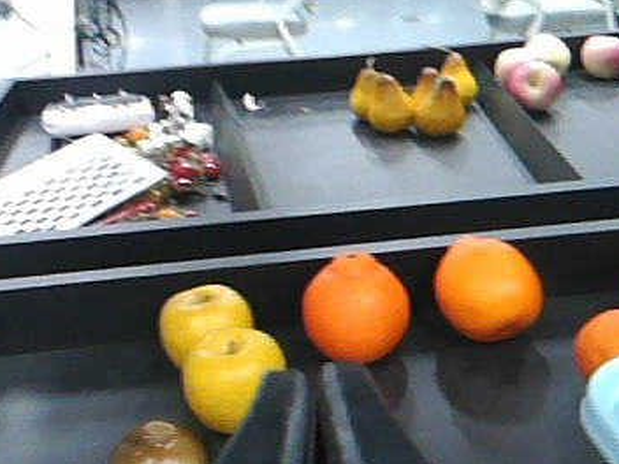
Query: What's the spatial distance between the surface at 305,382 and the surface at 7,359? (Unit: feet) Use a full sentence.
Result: A straight line from the surface at 305,382 to the surface at 7,359 would be 2.5 ft long.
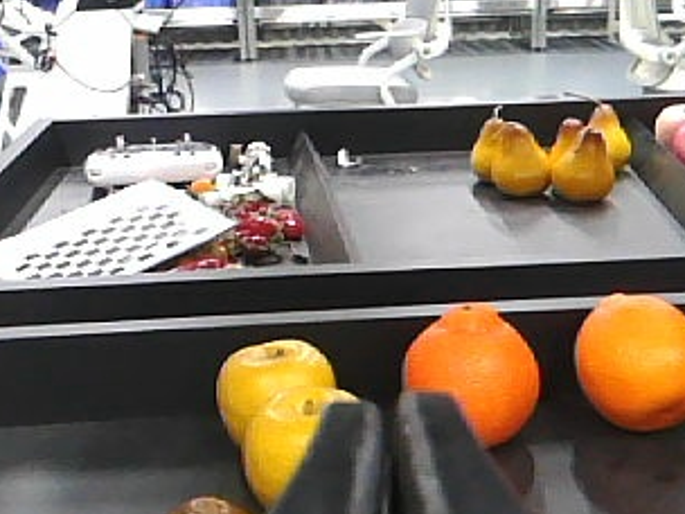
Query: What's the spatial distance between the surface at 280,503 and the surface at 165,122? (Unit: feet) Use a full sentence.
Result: A straight line from the surface at 280,503 to the surface at 165,122 would be 4.8 ft long.
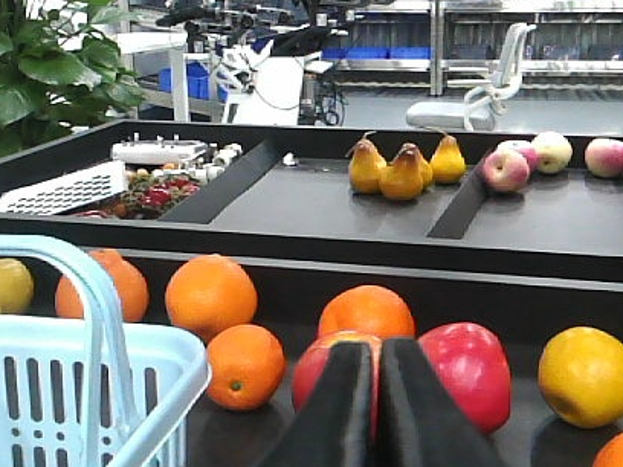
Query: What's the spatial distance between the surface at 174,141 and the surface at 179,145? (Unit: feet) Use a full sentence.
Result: A straight line from the surface at 174,141 to the surface at 179,145 would be 0.2 ft long.
